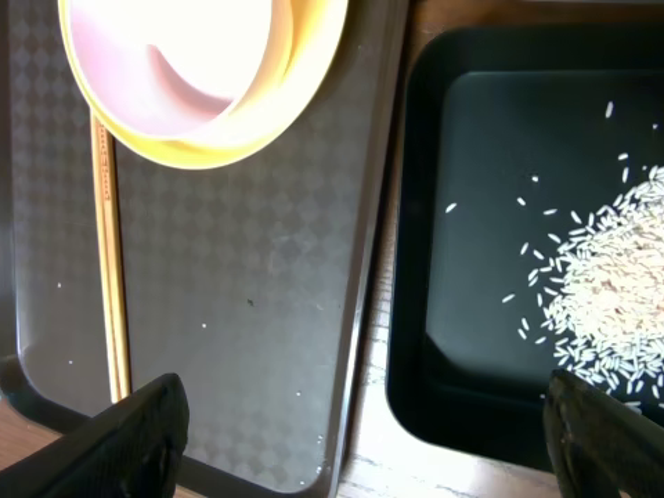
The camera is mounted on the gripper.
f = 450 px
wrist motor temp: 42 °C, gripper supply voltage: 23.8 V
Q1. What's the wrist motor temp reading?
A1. The wrist motor temp is 42 °C.

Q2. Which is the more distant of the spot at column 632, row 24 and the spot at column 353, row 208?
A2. the spot at column 353, row 208

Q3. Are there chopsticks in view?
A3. Yes, on the left.

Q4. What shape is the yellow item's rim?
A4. Round

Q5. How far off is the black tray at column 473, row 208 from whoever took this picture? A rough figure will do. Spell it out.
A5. nine inches

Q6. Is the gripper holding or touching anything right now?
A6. The gripper doesn't appear to be holding anything.

